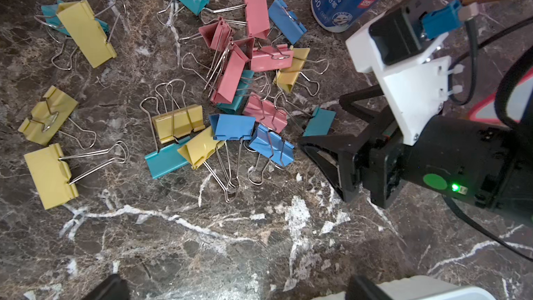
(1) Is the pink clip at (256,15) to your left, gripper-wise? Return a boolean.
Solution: False
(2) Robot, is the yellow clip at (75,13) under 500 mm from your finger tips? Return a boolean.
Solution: True
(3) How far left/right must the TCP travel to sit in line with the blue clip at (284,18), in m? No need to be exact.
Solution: Right by 0.06 m.
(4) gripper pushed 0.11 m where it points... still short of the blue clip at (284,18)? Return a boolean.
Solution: True
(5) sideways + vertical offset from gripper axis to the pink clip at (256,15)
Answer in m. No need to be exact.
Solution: Right by 0.02 m, then up by 0.10 m.
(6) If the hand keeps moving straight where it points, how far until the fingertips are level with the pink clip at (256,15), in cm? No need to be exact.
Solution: 25 cm.
